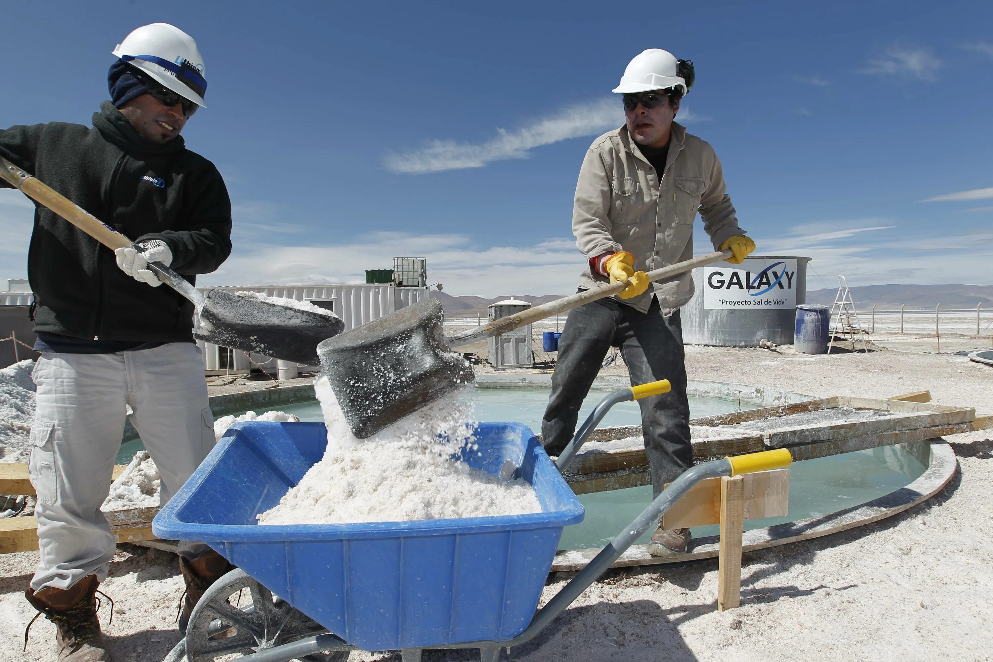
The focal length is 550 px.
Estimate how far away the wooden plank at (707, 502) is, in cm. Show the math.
Opposite edges: (663, 514), (787, 498)
Physical size ~ 39.2 cm
Size in pixels = sqrt((787 - 663)**2 + (514 - 498)**2) = 125 px
Depth = focal length * physical size / size in pixels = 550 * 39.2 / 125 = 172.5 cm
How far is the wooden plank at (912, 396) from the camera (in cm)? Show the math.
Opposite edges: (888, 399), (930, 393)
Physical size ~ 31.9 cm
Size in pixels = sqrt((930 - 888)**2 + (399 - 393)**2) = 42 px
Depth = focal length * physical size / size in pixels = 550 * 31.9 / 42 = 417.7 cm
